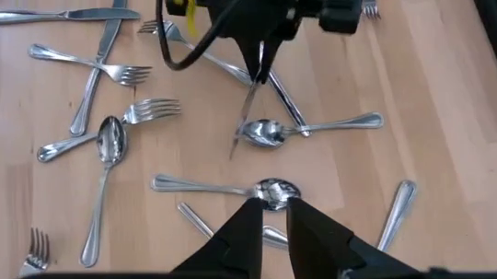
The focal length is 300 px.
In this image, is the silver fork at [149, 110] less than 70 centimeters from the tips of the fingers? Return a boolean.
True
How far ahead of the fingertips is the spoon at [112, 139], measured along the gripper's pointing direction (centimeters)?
25.6 centimeters.
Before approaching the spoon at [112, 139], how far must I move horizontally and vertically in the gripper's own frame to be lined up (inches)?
Left by 6.8 inches, down by 1.8 inches.
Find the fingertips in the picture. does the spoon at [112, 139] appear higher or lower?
Higher.
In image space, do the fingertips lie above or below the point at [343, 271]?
Above.
